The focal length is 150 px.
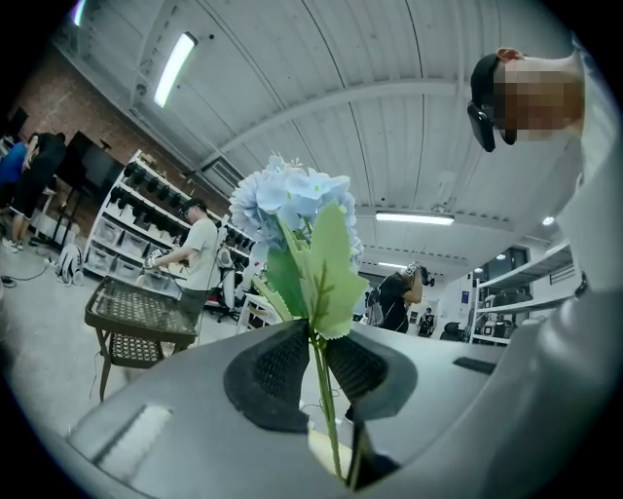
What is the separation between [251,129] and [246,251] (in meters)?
2.530

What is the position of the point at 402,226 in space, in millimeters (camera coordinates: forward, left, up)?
(2821, -1875, 447)

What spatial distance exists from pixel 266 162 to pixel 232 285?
2.120 meters

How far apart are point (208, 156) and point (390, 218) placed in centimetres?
363.2

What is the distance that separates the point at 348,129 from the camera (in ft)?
4.656

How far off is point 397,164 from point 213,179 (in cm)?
350.1

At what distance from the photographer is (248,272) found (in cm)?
328.2

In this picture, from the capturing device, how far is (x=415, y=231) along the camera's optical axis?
9.209 feet

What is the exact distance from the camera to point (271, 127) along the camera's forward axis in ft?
4.759

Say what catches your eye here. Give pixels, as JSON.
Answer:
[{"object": "wicker side table", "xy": [142, 313]}]

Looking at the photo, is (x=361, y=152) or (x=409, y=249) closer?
(x=361, y=152)

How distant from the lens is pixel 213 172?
8.165 feet

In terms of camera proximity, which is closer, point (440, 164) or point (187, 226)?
point (440, 164)

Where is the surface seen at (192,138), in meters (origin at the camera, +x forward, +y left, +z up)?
(1.925, 2.292, 2.061)

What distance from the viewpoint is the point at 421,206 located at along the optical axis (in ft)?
6.880

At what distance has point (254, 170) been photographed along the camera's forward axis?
2.575 m

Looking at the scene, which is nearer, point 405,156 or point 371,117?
point 371,117

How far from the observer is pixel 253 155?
2.205m
